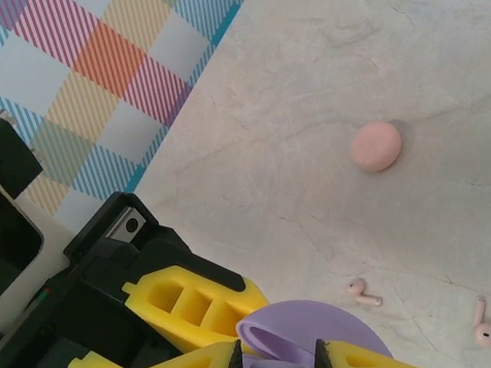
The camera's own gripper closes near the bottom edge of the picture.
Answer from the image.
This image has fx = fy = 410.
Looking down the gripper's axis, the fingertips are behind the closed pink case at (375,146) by 29.2 cm.
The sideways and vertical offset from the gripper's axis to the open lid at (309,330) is 0.8 cm to the right and 0.0 cm up.
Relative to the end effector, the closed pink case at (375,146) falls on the right.
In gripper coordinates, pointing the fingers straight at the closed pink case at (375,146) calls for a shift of 9.3 cm to the right and 4.0 cm down.
